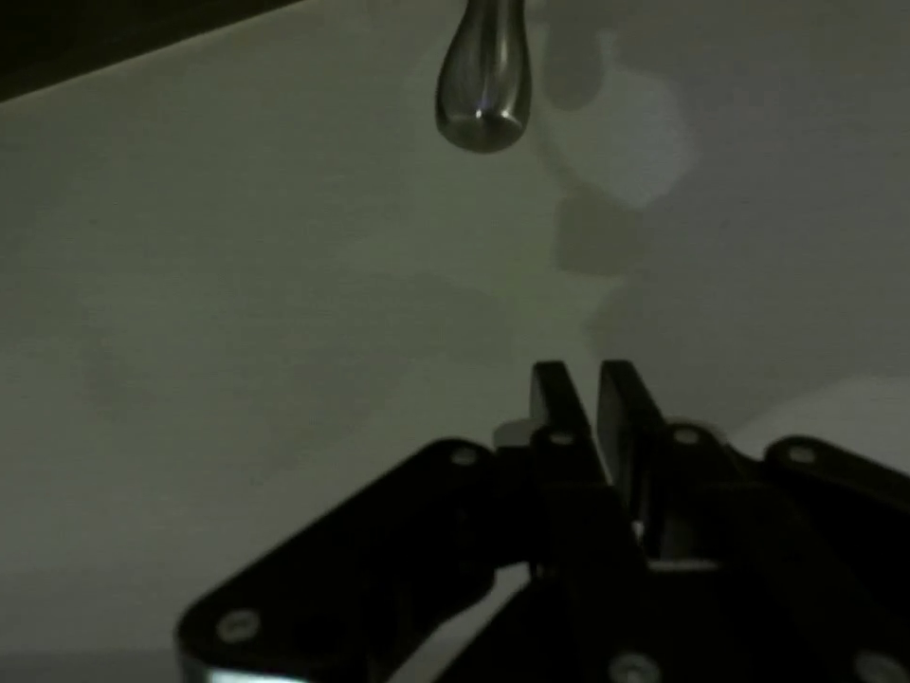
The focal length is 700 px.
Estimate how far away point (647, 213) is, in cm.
31.1
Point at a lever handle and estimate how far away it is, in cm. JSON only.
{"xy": [483, 91], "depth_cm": 18.2}
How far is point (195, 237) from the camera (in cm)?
37.3
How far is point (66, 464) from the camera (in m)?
0.392
